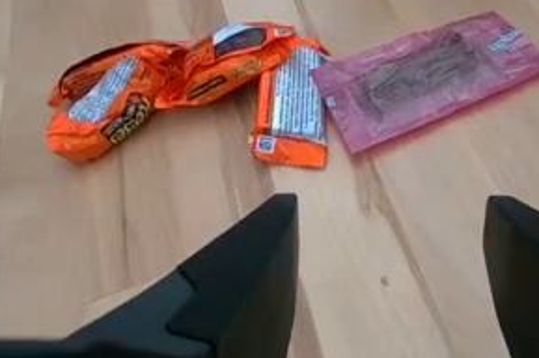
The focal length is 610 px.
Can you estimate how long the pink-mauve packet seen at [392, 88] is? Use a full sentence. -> Judging from the image, the pink-mauve packet seen at [392, 88] is about 4.3 inches long.
